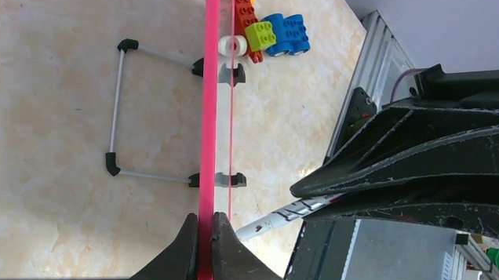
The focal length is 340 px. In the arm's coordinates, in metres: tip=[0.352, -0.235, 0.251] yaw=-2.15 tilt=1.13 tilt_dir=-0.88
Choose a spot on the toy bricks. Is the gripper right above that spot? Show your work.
Toy bricks: at (269, 32)
Spot straight below the gripper: (84, 229)
Error right in the image ≈ 0.216 m
Error up in the image ≈ 0.270 m
Image right, in the arm's axes = (cos(yaw), sin(yaw)) = (cos(-2.15), sin(-2.15)) = (-0.547, -0.837)
Image up, in the arm's axes = (-sin(yaw), cos(yaw)) = (0.837, -0.547)
Move = error right × image right + error up × image up = 0.216 × (-0.547, -0.837) + 0.270 × (0.837, -0.547) = (0.108, -0.328) m
New position = tip + move = (0.352, -0.235) + (0.108, -0.328) = (0.460, -0.563) m
Length of the move = √(0.108² + (-0.328)²) = 0.345 m
Lined up (within 0.02 m)? 0.345 ≥ 0.02, so no
